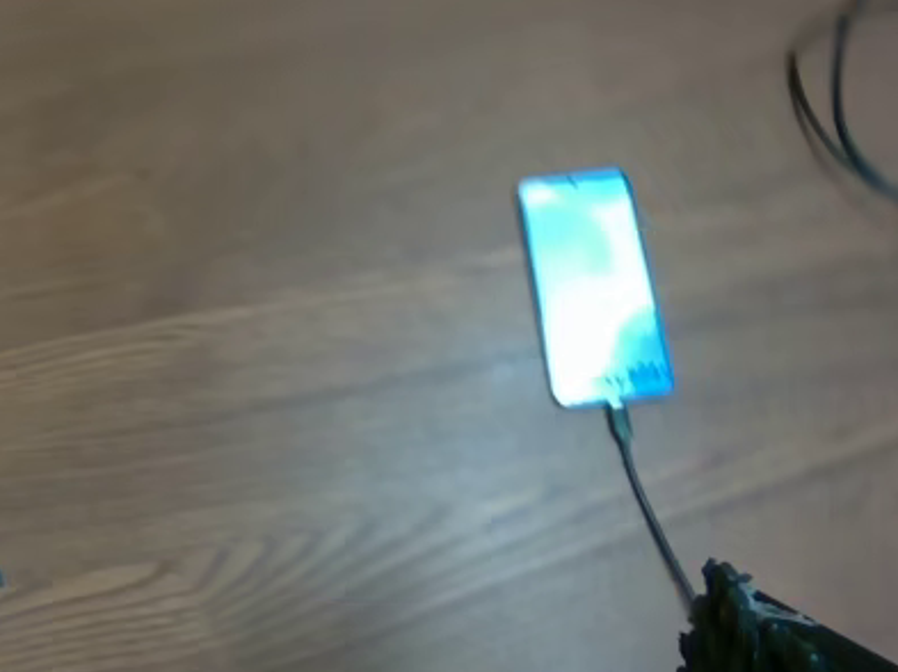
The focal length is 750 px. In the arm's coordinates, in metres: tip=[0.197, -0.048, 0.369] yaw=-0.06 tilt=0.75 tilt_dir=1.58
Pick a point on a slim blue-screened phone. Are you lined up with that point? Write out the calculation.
Slim blue-screened phone: at (606, 353)
Going straight down, the gripper lands at: (381, 583)
Gap right in the image ~ 0.148 m
Gap up in the image ~ 0.144 m
Image right, in the arm's axes = (cos(yaw), sin(yaw)) = (cos(-0.06), sin(-0.06)) = (0.998, -0.060)
Image up, in the arm's axes = (-sin(yaw), cos(yaw)) = (0.060, 0.998)
Move = gap right * image right + gap up * image up = 0.148 * (0.998, -0.060) + 0.144 * (0.060, 0.998) = (0.156, 0.135) m
New position = tip + move = (0.197, -0.048) + (0.156, 0.135) = (0.353, 0.087) m
Length of the move = sqrt(0.156**2 + 0.135**2) = 0.206 m
Lined up (within 0.02 m)? 0.206 >= 0.02, so no
